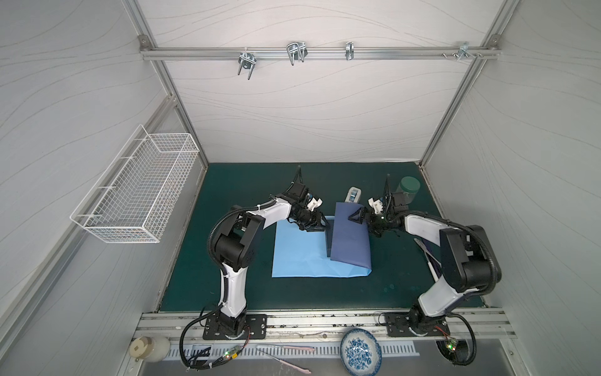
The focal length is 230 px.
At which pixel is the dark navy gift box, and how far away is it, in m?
(329, 231), 0.913 m
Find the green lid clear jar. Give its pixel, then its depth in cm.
(409, 186), 100.9 cm
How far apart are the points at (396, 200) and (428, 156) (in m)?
0.587
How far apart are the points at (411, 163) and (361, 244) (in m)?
0.640
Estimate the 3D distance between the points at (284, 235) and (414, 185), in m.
0.611
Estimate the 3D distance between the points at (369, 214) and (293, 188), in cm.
30.2
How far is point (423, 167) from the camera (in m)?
1.287
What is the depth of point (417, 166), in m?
1.255
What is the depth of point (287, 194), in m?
0.829
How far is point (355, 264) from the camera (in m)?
0.819
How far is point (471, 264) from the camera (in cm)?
48.2
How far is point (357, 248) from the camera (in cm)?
86.7
